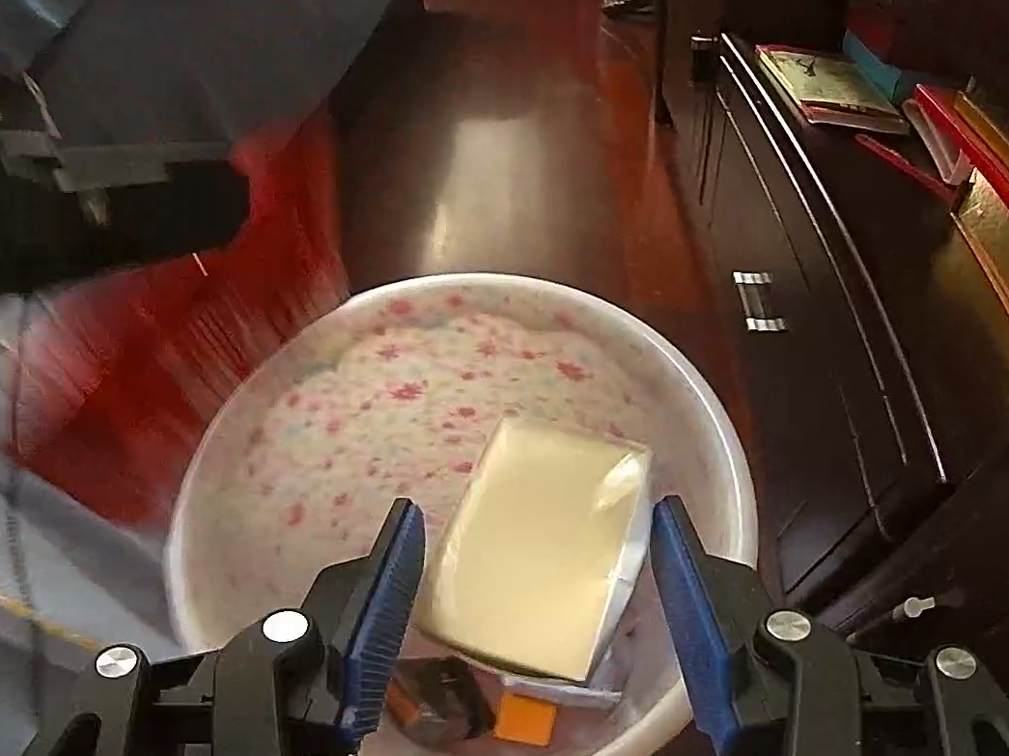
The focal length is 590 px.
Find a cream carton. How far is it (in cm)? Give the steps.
Position in the image: (543, 556)
Edge pixels: (456, 513), (634, 591)
Apparent size = √((634 - 456)² + (591 - 513)²) = 194 px
Real size ≈ 3.8 cm
Depth = focal length × real size / apparent size = 590 × 3.8 / 194 = 11.6 cm
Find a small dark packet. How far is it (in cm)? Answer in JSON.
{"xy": [436, 696], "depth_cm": 31.6}
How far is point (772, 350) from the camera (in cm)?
53.4
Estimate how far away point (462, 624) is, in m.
0.100
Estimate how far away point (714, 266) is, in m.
0.787
